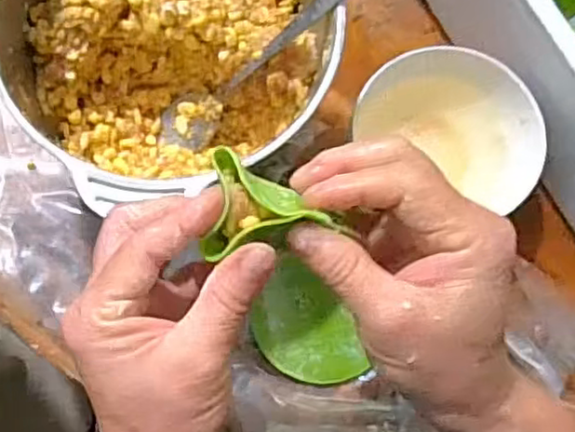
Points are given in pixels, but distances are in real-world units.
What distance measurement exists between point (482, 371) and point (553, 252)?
236mm

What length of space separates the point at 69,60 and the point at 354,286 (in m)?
0.235

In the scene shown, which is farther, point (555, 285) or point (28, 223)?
point (555, 285)

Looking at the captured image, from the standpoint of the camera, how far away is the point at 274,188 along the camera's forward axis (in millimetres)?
280

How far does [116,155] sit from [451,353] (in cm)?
24.8

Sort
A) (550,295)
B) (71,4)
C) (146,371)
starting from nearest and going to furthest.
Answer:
(146,371) < (71,4) < (550,295)

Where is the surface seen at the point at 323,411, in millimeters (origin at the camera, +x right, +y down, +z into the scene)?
(21, 126, 429)

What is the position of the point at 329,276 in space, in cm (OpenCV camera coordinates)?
(1.5, 2.4, 26.8)

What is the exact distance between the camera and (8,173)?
43.7cm

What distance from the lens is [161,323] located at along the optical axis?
25.2 centimetres

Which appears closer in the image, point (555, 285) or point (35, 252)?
point (35, 252)

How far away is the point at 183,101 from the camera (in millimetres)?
436

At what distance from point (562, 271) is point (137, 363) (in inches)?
13.20

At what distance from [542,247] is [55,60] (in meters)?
0.340

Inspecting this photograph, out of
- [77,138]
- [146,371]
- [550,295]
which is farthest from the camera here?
[550,295]

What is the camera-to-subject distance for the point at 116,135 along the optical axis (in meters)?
0.424

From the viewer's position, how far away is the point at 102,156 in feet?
1.365

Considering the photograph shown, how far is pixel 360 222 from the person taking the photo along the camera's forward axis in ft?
1.017

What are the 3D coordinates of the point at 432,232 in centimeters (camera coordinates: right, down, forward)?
(5.2, 0.6, 26.3)

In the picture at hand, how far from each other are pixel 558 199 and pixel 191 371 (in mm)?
335

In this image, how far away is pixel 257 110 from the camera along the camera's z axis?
44.6 cm

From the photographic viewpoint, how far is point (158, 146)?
43.0cm

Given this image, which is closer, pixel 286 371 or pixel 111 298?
pixel 111 298
